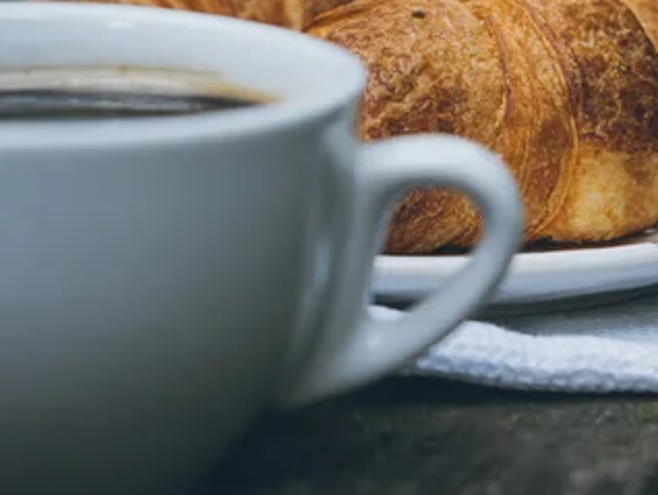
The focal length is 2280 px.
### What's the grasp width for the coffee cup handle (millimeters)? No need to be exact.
~26 mm

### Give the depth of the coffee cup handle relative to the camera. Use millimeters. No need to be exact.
~406 mm

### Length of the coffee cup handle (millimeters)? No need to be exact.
~57 mm

